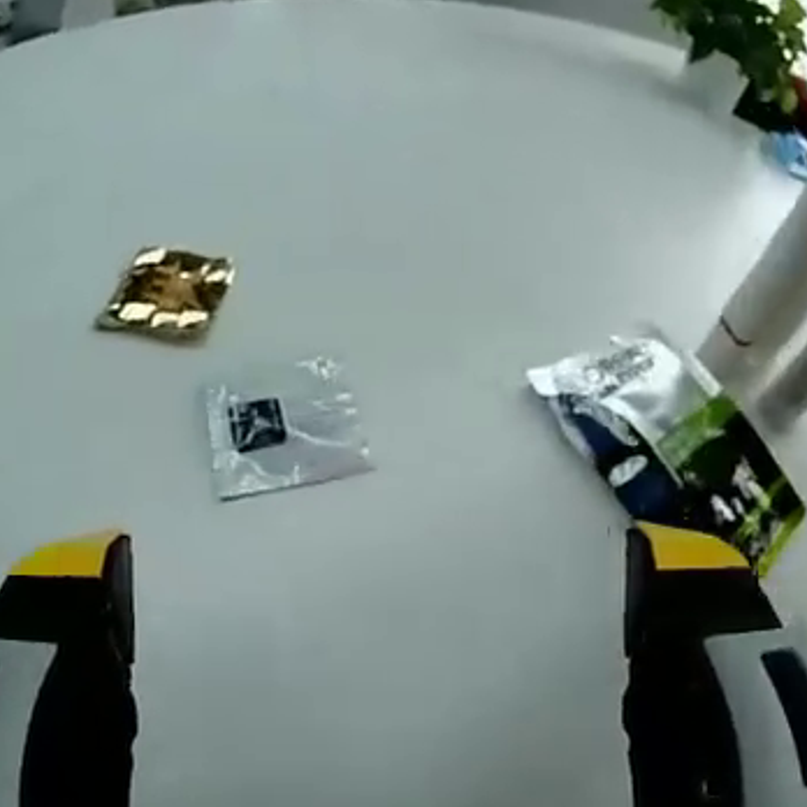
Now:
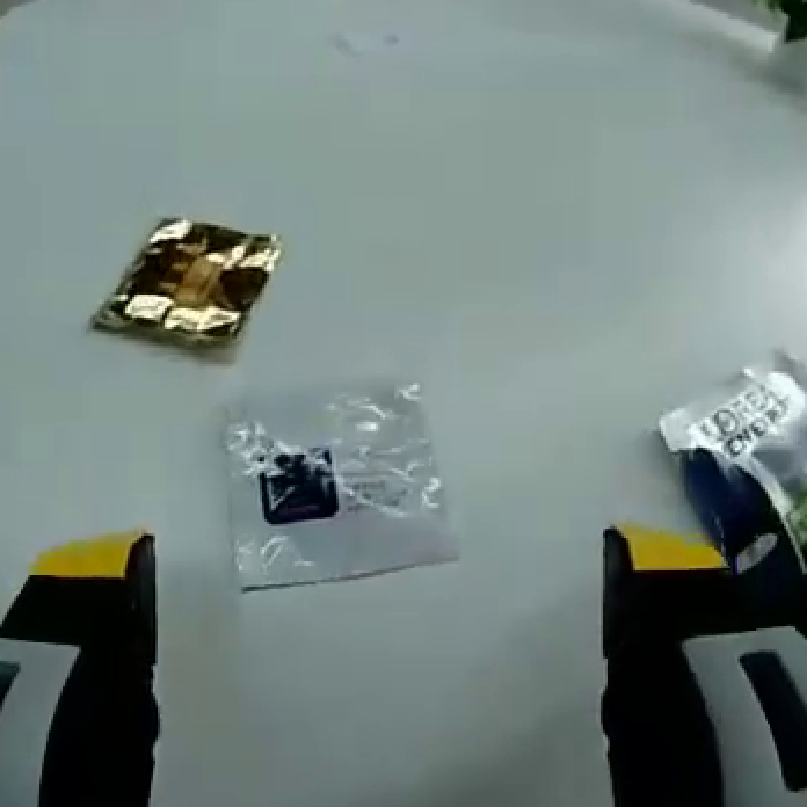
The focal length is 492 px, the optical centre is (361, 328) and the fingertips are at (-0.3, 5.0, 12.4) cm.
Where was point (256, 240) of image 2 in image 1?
[216, 261]
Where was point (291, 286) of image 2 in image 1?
[245, 292]
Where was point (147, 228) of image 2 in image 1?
[130, 256]
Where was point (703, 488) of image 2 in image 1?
[573, 423]
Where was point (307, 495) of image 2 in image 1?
[263, 431]
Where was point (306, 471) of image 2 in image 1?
[263, 415]
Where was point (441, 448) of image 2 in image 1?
[362, 400]
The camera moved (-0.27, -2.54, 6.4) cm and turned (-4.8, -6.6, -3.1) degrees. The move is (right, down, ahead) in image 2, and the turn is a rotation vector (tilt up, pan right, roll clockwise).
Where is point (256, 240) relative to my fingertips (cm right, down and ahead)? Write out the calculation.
Match in image 1: (216, 261)
Lens distortion: small
Corrected for the turn = (216, 261) rotated by (4.8, 6.6, 3.1) degrees = (279, 215)
Shift in y = 215 - 240 = -25 px
Pixels from centre = 215 - 328 = -113 px
Depth = (focal length · move down - pixels from centre · move ahead) / shift = (492 · (-2.54) - (-113) · 6.4) / (-25) = (-1249.68 - (-723.2)) / (-25) = -526.48 / (-25) = 21.1 cm
Right of the camera ≈ -4.7 cm
Down from the camera ≈ -3.9 cm
From the fingertips = (right, down, depth) - fingertips = (-4.7, -3.9, 21.1) - (-0.3, 5.0, 12.4) = (-4.4, -8.9, 8.7) cm
Is that point where the fingertips would close? no
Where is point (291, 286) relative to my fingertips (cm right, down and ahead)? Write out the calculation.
Match in image 1: (245, 292)
Lens distortion: small
Corrected for the turn = (245, 292) rotated by (4.8, 6.6, 3.1) degrees = (306, 247)
Shift in y = 247 - 286 = -39 px
Pixels from centre = 247 - 328 = -81 px
Depth = (focal length · move down - pixels from centre · move ahead) / shift = (492 · (-2.54) - (-81) · 6.4) / (-39) = (-1249.68 - (-518.4)) / (-39) = -731.28 / (-39) = 18.8 cm
Right of the camera = (x - centre x) · depth / focal length = (291 - 361) · 18.8 / 492 = -2.7 cm
Down from the camera = (y - centre y) · depth / focal length = (286 - 328) · 18.8 / 492 = -1.6 cm
From the fingertips = (right, down, depth) - fingertips = (-2.7, -1.6, 18.8) - (-0.3, 5.0, 12.4) = (-2.4, -6.6, 6.4) cm
Is that point where the fingertips would close? no
